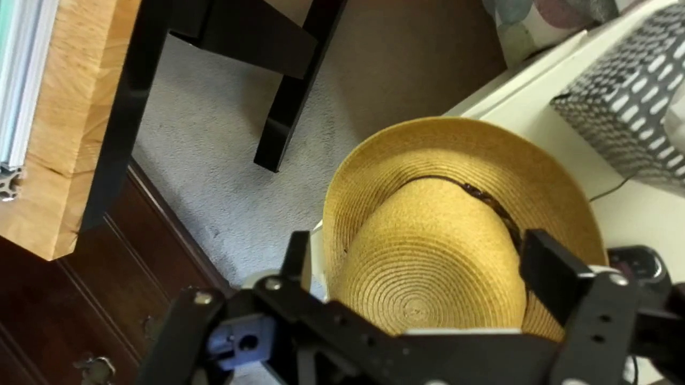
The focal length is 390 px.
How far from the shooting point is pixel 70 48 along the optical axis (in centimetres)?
36.5

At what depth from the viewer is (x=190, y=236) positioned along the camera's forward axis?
120.4 centimetres

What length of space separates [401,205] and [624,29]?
0.875 feet

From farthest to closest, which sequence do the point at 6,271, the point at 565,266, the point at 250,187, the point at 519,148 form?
the point at 250,187, the point at 6,271, the point at 519,148, the point at 565,266

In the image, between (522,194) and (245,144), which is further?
(245,144)

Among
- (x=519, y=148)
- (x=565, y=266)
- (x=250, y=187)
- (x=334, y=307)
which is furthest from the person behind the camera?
(x=250, y=187)

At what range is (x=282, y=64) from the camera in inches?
31.64

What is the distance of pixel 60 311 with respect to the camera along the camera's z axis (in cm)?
77.7

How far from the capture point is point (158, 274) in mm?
1029

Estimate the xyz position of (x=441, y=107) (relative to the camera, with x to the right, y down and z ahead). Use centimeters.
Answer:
(26.5, -24.0, 107.8)

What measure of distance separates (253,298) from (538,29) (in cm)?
82.8

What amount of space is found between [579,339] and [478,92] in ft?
3.049

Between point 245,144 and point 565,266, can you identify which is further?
point 245,144

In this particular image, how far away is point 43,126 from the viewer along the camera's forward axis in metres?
0.388

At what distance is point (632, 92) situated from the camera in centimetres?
26.9

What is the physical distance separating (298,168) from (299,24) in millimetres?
402

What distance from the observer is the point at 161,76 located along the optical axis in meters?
1.179

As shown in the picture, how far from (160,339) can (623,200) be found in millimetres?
445

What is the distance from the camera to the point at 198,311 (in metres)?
0.101

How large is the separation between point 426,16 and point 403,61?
124 mm

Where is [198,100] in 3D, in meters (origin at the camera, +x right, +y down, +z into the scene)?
(-0.440, -0.285, 1.176)

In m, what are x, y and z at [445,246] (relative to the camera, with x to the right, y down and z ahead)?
(0.075, 0.038, 0.295)

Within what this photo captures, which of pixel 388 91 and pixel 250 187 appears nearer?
pixel 388 91
